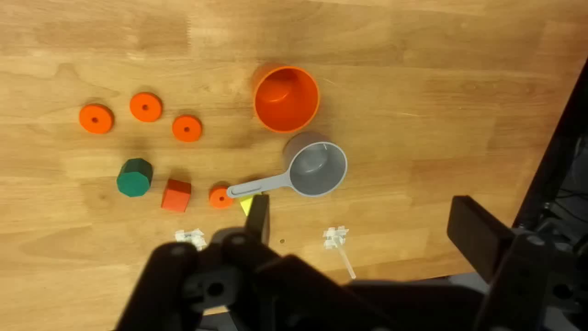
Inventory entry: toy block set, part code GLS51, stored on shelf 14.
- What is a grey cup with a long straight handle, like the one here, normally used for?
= Scooping or measuring ingredients
- How much deeper does the table seen at (460, 115) sit in the image than the orange cup seen at (290, 98)? (in mm) Roughly is fine. Just the number.
= 105
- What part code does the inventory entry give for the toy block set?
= The part code for the toy block set is GLS51.
- What's the as-the-crow-flies distance from the orange cup seen at (290, 98) to the grey cup seen at (318, 170)? (in mm) Roughly is fine. Just the number.
= 127
- What depth would a depth sensor at the camera report for the grey cup seen at (318, 170)? (in mm) Roughly is fine. Just the number.
= 524
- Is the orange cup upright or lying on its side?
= The orange cup is standing upright with its open top facing up.
- State how much farther from the camera the spot at pixel (531, 159) is than the spot at pixel (207, 57). (in mm) Roughly is fine. Just the number.
= 239
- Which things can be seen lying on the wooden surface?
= There are two cups, one of them with a handle, several round orange pieces with holes, a green block, a red block, a partly hidden yellow piece and some small white pieces.
